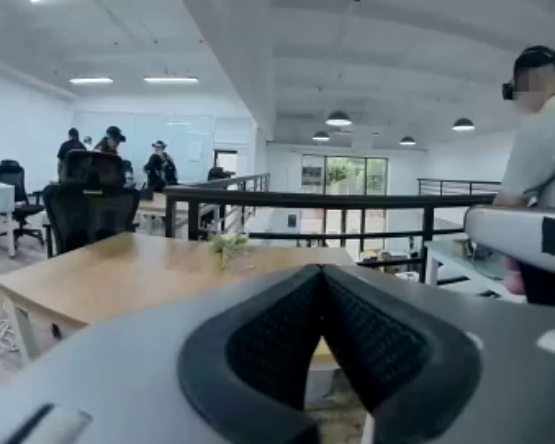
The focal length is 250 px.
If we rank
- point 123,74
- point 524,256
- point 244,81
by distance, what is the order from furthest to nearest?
point 123,74 > point 244,81 > point 524,256

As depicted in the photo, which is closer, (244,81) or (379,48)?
(244,81)

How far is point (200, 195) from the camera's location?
1.382 m

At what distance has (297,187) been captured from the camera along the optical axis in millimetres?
6822

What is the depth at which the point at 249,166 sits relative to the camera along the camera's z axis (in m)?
5.890

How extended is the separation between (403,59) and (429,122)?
289.1cm

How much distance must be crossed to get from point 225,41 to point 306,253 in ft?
5.773

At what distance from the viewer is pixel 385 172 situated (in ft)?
21.977

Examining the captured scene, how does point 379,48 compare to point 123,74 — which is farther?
point 123,74

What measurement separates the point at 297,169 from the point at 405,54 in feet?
13.353

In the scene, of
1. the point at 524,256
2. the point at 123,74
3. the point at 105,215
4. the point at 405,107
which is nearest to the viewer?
the point at 524,256

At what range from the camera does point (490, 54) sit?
9.875 ft

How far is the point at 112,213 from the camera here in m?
1.304

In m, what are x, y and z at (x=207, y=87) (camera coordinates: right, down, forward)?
(-1.814, -3.110, 5.356)

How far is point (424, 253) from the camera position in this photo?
4.656ft

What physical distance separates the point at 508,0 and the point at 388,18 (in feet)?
6.262

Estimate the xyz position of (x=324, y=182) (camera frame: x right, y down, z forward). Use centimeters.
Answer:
(131.0, -107.0, 677.2)

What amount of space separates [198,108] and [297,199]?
5.275 meters

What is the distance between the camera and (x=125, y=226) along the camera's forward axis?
4.593 ft

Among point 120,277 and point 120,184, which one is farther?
point 120,184

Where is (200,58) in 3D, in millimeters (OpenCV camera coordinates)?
(-1883, -3514, 4715)

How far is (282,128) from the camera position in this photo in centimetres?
679.4

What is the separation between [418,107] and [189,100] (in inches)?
254.76
